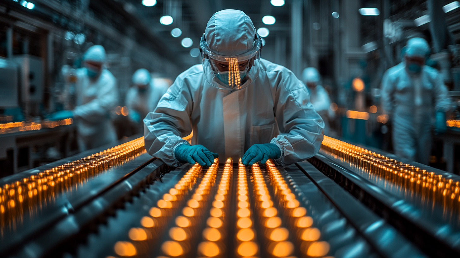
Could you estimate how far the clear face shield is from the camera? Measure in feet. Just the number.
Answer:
4.7
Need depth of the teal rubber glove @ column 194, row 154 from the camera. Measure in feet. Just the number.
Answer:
4.6
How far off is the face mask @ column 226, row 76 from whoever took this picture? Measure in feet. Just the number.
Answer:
4.8
